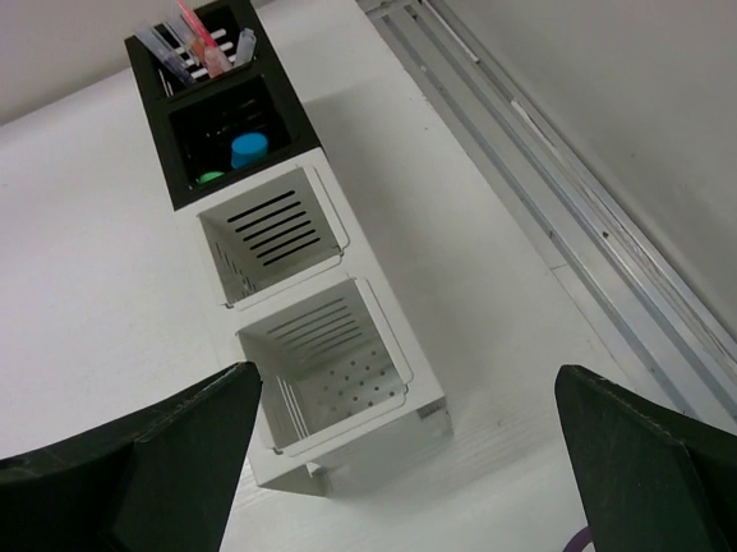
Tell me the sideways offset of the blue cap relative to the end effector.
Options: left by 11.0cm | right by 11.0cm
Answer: left by 11.0cm
